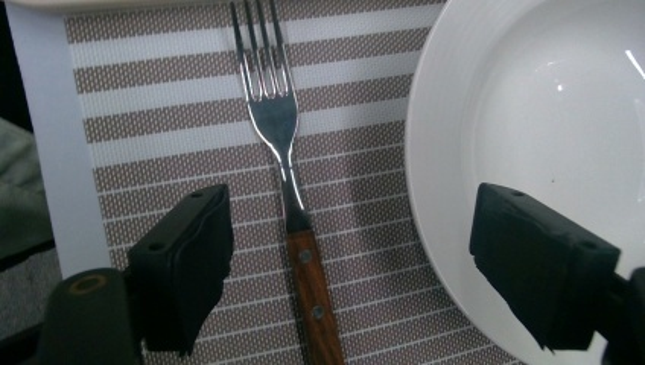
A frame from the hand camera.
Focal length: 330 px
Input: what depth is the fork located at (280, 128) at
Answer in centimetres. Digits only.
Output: 16
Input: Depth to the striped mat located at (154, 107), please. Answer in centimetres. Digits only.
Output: 15
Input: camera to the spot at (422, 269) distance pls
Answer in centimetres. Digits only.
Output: 17
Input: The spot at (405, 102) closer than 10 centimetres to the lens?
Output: no
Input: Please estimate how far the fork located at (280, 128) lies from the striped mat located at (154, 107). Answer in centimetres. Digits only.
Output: 6
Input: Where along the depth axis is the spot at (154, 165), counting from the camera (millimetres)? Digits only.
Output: 154
